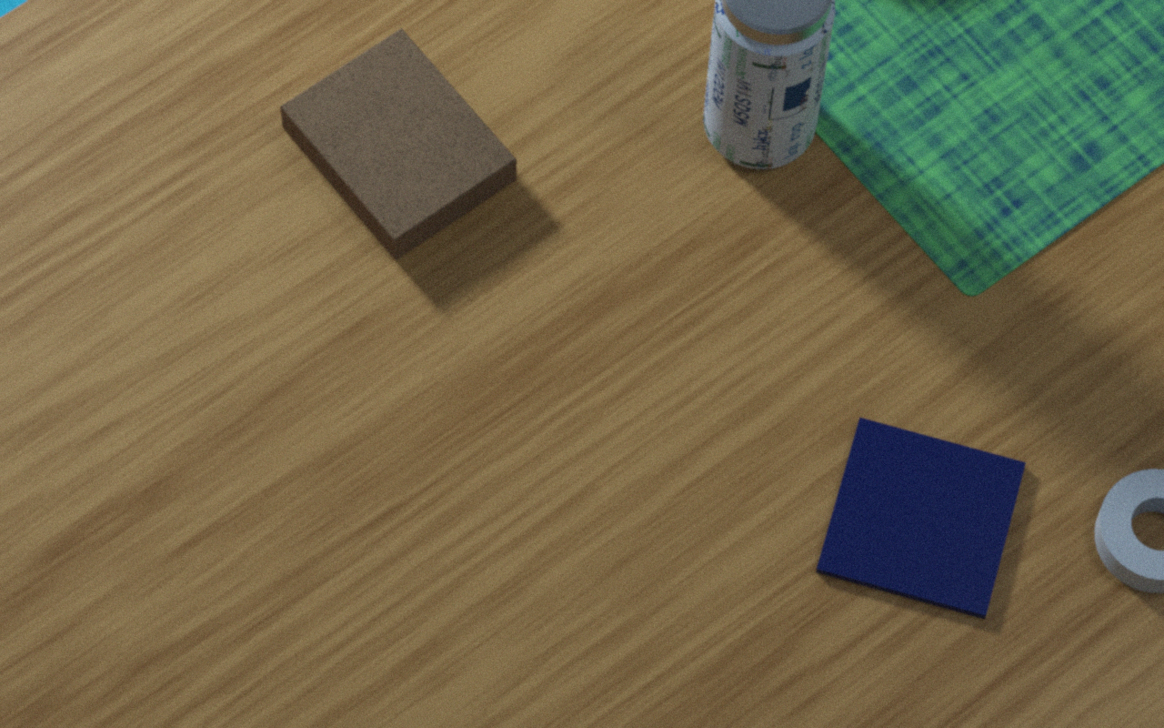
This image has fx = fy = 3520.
1. the depth at the surface at (x=375, y=116)? Report lengths in feet.
6.6 ft.
2. what is distance of the tile at (x=921, y=518) to the camera
Report lengths in feet.
6.4 ft.
3. Estimate how far from the lens the surface at (x=536, y=103) is. Report lengths in feet.
6.8 ft.
4. Guess how far the surface at (x=741, y=52) is from the lens. Report lengths in feet.
6.3 ft.
5. How far away from the viewer does the box at (x=398, y=144) sit? Report lengths in feet.
6.6 ft.
